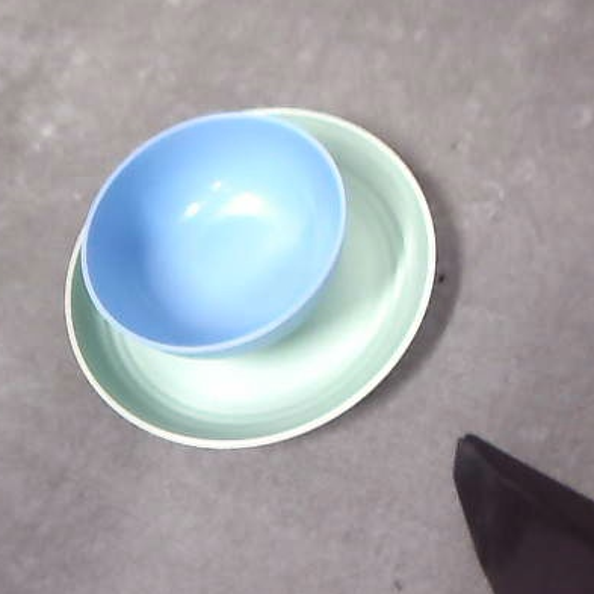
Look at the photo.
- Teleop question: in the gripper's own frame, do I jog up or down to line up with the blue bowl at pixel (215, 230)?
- You'd move down.
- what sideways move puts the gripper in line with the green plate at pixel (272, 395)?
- Looks like 3cm to the right.
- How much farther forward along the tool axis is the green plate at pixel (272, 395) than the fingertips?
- Close to 20cm.
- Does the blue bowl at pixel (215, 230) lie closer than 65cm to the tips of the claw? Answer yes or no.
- Yes.
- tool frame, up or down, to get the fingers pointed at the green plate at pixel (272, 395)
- It's down in the gripper's frame.
